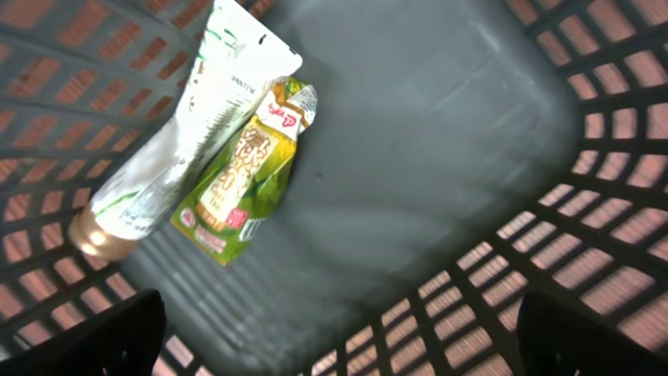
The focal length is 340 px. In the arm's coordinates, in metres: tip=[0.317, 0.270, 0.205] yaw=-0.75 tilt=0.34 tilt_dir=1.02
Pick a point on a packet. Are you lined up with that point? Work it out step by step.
Packet: at (231, 203)
Where the gripper would land: (350, 204)
Offset right in the picture ≈ -0.078 m
Offset up in the picture ≈ 0.008 m
Picture right, in the arm's axes = (cos(yaw), sin(yaw)) = (cos(-0.75), sin(-0.75)) = (0.732, -0.682)
Picture up, in the arm's axes = (-sin(yaw), cos(yaw)) = (0.682, 0.732)
Move = offset right · picture right + offset up · picture up = -0.078 · (0.732, -0.682) + 0.008 · (0.682, 0.732) = (-0.052, 0.059) m
Goal = tip + move = (0.317, 0.270) + (-0.052, 0.059) = (0.265, 0.329) m
Length of the move = √((-0.052)² + 0.059²) = 0.079 m
Lined up (within 0.02 m)? 0.079 ≥ 0.02, so no
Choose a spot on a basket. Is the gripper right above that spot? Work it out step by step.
Basket: at (365, 304)
Where the gripper would land: (350, 204)
Offset right in the picture ≈ 0.014 m
Offset up in the picture ≈ -0.084 m
Picture right, in the arm's axes = (cos(yaw), sin(yaw)) = (cos(-0.75), sin(-0.75)) = (0.732, -0.682)
Picture up, in the arm's axes = (-sin(yaw), cos(yaw)) = (0.682, 0.732)
Move = offset right · picture right + offset up · picture up = 0.014 · (0.732, -0.682) + (-0.084) · (0.682, 0.732) = (-0.047, -0.071) m
Goal = tip + move = (0.317, 0.270) + (-0.047, -0.071) = (0.270, 0.199) m
Length of the move = √((-0.047)² + (-0.071)²) = 0.085 m
Lined up (within 0.02 m)? 0.085 ≥ 0.02, so no
